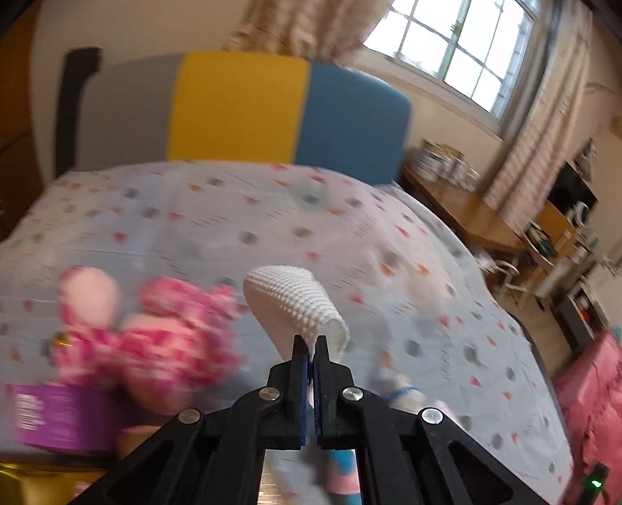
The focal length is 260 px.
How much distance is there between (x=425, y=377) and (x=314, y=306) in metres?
0.324

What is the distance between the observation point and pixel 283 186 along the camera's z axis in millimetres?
605

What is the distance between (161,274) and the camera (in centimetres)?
36.6

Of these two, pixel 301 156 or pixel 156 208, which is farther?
pixel 301 156

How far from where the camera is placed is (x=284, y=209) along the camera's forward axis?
1.814ft

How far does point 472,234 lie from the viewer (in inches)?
29.51

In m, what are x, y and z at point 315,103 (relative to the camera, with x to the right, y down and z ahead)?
(0.015, -0.443, 0.669)

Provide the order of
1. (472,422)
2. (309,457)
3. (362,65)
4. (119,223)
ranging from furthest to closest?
1. (362,65)
2. (119,223)
3. (472,422)
4. (309,457)

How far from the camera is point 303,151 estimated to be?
72.6 centimetres

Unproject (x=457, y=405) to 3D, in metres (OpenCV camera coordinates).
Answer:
(0.243, 0.243, 0.312)

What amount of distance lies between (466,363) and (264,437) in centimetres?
46.3

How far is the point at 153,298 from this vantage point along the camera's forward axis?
19.5 cm

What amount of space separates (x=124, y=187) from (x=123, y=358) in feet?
1.487

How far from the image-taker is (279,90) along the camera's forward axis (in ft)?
2.065

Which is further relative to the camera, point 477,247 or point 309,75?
point 477,247

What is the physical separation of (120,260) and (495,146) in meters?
1.742

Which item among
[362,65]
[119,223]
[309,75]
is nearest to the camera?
[119,223]

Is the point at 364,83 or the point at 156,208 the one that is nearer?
the point at 156,208

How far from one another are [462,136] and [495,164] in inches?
13.89

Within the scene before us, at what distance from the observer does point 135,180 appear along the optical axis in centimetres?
48.5

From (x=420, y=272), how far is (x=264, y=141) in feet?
1.786

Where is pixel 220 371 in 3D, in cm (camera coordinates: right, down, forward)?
(-9.1, 11.7, 22.5)

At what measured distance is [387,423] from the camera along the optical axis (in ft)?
0.185
